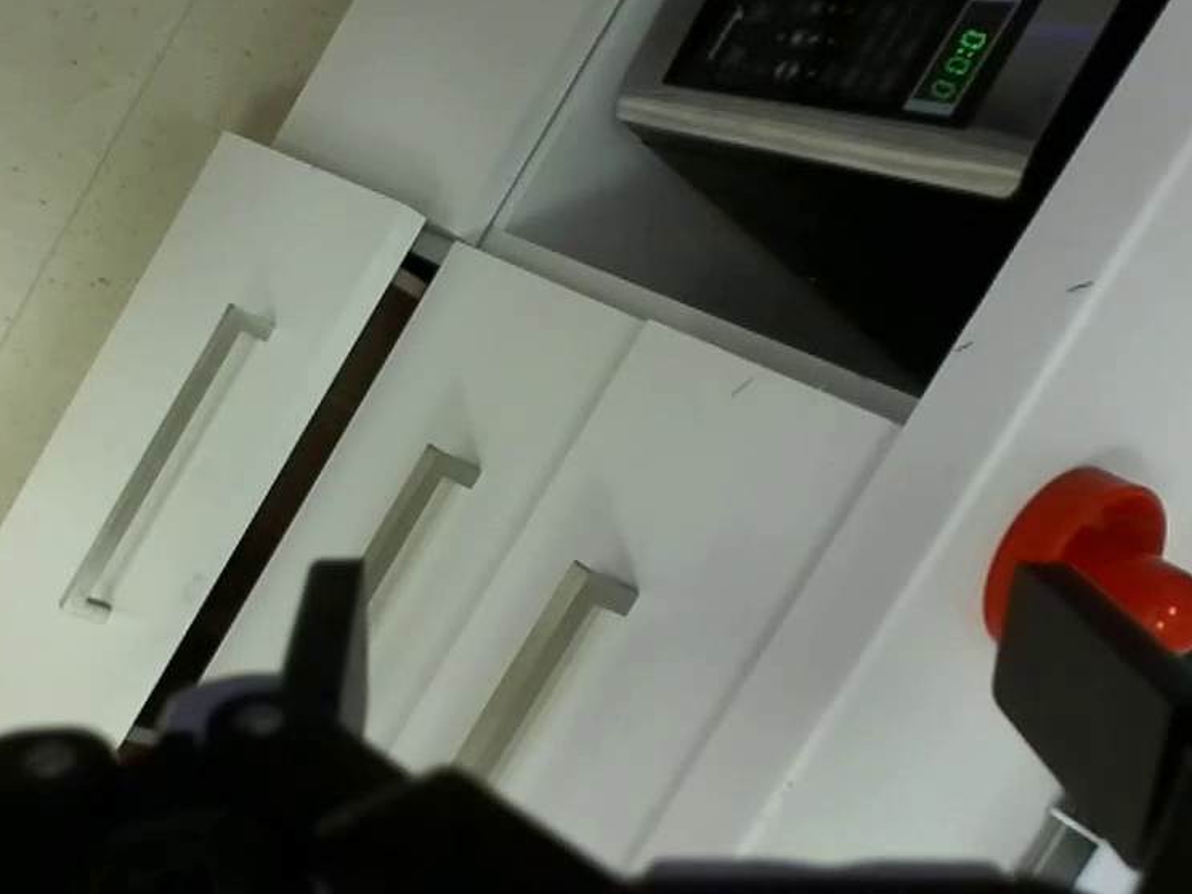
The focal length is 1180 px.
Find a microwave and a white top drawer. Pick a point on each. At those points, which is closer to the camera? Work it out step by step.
Microwave: at (894, 42), depth ≈ 60.4 cm
White top drawer: at (281, 251), depth ≈ 87.3 cm
Compare the depths: 60.4 < 87.3
Closer to the camera: microwave
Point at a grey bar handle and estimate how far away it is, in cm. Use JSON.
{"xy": [438, 467], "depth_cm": 63.2}
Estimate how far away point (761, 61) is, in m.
0.678
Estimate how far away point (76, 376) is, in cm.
119.1
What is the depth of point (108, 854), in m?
0.104
